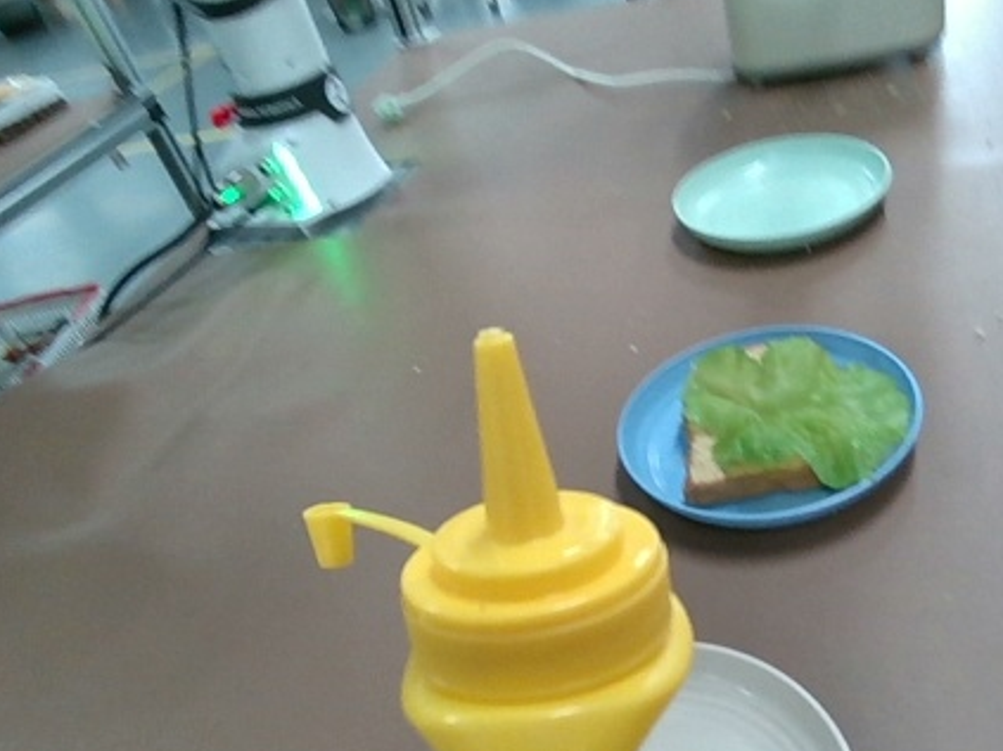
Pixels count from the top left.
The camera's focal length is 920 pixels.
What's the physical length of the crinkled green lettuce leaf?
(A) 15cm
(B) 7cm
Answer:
(A)
